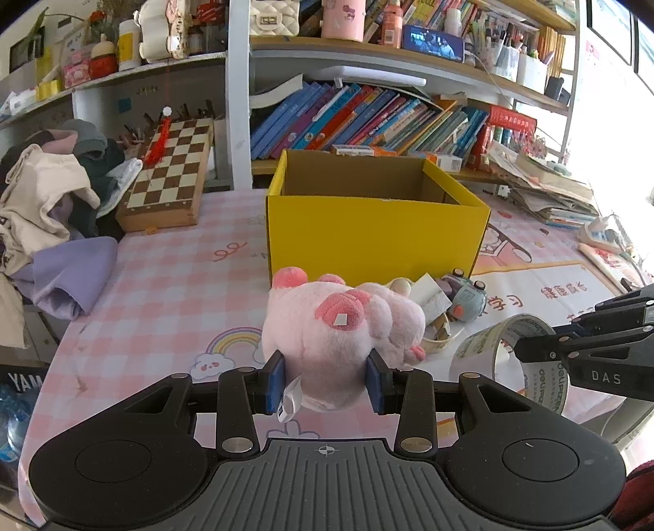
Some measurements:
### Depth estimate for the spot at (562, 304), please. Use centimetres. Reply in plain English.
The distance from the camera to the spot at (562, 304) is 36.0 cm.

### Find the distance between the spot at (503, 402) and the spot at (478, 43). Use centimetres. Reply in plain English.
Taking depth into account, the spot at (503, 402) and the spot at (478, 43) are 84.0 cm apart.

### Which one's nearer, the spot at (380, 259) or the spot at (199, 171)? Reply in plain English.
Between the spot at (199, 171) and the spot at (380, 259), the nearer to the camera turns out to be the spot at (380, 259).

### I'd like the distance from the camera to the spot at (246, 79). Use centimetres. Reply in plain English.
The distance between the camera and the spot at (246, 79) comes out to 47.9 cm.

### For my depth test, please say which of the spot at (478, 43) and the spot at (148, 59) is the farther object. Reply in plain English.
Out of the spot at (478, 43) and the spot at (148, 59), the one further from the camera is the spot at (478, 43).

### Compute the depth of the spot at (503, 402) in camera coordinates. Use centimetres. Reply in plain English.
In this image, the depth of the spot at (503, 402) is roughly 7.5 cm.

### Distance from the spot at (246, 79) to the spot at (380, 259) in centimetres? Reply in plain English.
The distance separating the spot at (380, 259) and the spot at (246, 79) is roughly 45.5 cm.

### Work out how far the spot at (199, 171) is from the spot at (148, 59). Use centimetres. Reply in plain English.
Going straight from the spot at (199, 171) to the spot at (148, 59) covers 26.1 cm.

